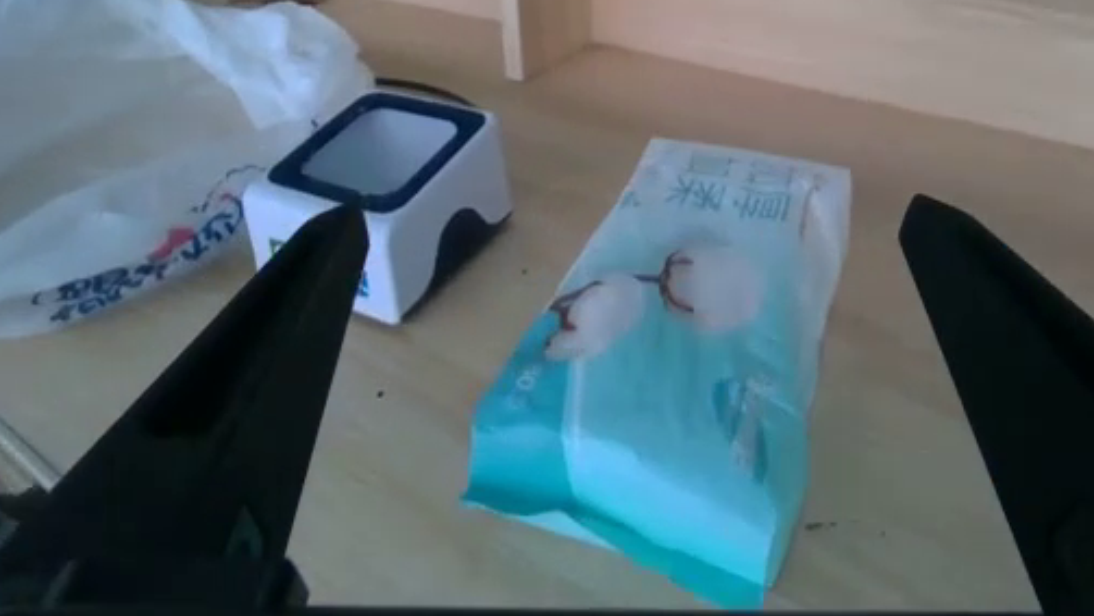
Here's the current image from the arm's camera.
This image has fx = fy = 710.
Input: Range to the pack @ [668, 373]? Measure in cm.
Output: 24.5 centimetres
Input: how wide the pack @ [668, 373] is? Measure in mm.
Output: 105 millimetres
